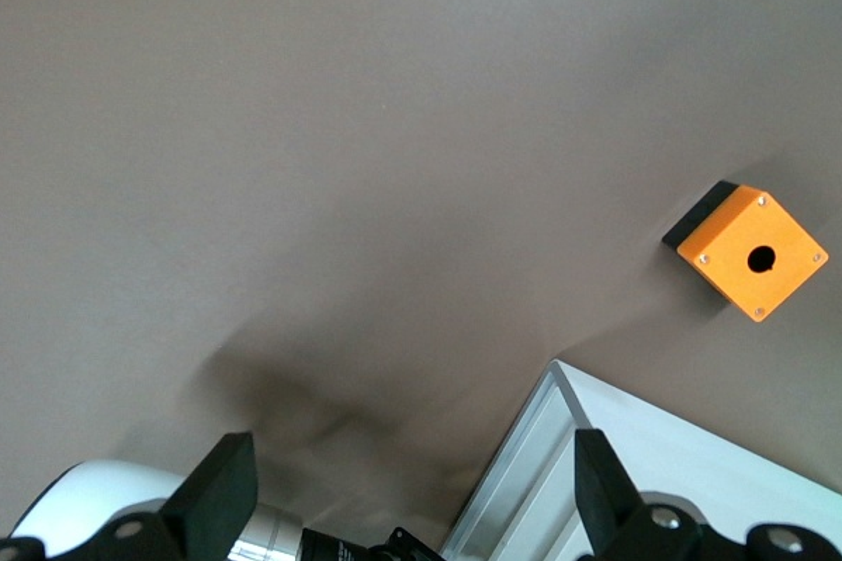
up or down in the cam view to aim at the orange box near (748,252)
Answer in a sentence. To face the orange box near (748,252) head-on, the arm should shift in its camera frame up.
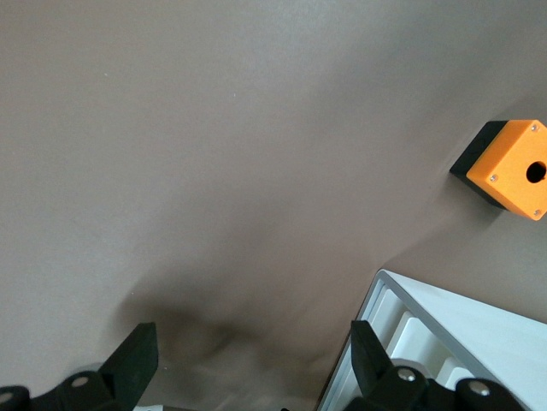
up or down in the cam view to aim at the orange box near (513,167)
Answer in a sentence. To face the orange box near (513,167) head-on, the arm should shift in its camera frame up.
